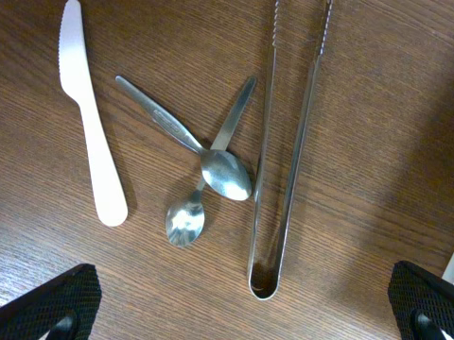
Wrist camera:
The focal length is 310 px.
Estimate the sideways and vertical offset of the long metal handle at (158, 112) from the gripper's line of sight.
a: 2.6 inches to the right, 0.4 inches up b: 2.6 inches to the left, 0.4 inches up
b

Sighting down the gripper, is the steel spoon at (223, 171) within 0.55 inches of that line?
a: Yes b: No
b

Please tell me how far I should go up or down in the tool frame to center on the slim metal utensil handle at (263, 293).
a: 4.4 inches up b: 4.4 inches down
b

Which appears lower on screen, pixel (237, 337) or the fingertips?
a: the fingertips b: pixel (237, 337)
b

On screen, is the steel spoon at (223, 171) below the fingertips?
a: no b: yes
a

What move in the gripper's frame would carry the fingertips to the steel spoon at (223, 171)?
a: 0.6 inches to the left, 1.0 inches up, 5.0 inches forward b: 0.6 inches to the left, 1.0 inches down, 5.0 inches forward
b

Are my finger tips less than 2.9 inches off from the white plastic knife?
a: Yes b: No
b

